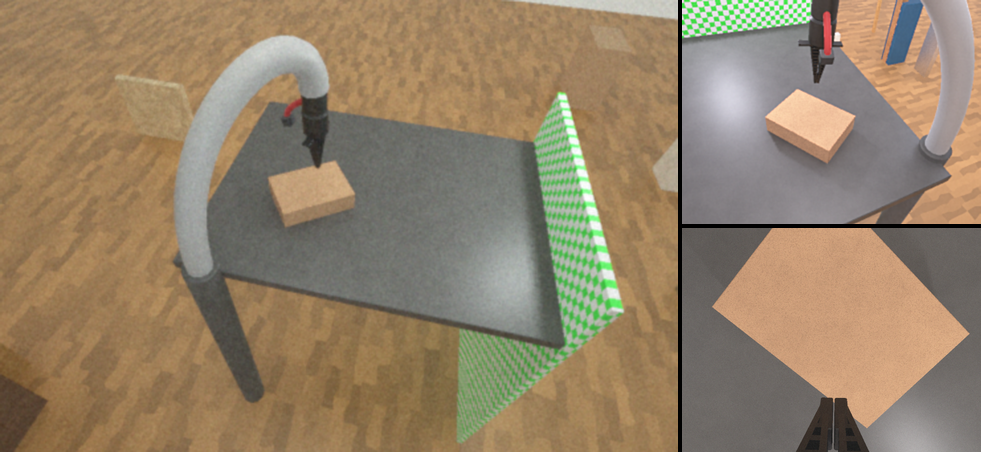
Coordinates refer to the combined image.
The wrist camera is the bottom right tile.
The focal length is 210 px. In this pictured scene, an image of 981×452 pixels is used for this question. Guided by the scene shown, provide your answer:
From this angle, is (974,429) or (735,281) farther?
(974,429)

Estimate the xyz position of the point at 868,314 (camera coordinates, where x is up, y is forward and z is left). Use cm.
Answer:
(2.4, 20.3, -3.6)

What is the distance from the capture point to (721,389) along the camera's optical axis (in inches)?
10.98

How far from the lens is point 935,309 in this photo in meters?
0.204

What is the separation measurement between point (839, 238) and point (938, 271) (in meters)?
0.135

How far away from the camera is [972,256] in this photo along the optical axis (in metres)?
0.245

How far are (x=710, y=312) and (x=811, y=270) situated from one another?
0.143 m

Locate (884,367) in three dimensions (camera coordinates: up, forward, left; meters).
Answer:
(-0.028, 0.218, -0.055)

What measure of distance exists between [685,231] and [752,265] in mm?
107

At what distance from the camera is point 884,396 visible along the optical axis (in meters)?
0.228

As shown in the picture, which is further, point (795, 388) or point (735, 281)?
point (795, 388)

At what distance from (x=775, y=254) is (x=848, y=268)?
0.065 metres

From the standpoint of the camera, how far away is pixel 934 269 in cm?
24.7

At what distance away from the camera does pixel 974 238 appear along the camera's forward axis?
0.240 meters

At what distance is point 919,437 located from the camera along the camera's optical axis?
0.311 meters

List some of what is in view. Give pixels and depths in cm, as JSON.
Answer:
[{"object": "box", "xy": [841, 314], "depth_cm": 20.2}]

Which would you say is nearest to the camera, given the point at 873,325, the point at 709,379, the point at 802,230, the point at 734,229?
the point at 802,230

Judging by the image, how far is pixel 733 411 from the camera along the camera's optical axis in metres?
0.288
